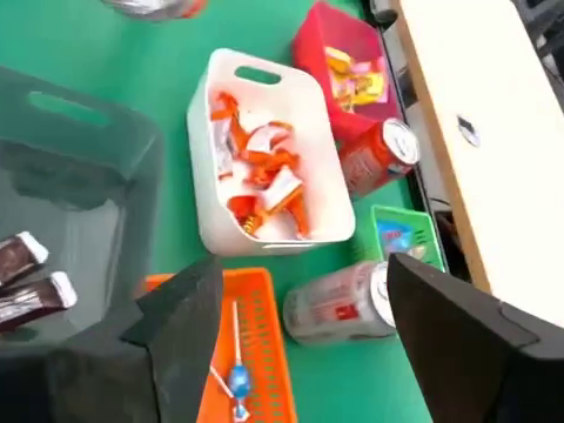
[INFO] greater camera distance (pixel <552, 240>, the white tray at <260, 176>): pixel <552, 240>
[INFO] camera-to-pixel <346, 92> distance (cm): 53.2
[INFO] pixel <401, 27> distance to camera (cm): 78.0
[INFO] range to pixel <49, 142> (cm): 30.6
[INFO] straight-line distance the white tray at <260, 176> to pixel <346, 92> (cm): 21.4
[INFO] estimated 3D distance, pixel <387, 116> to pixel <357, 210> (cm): 14.5
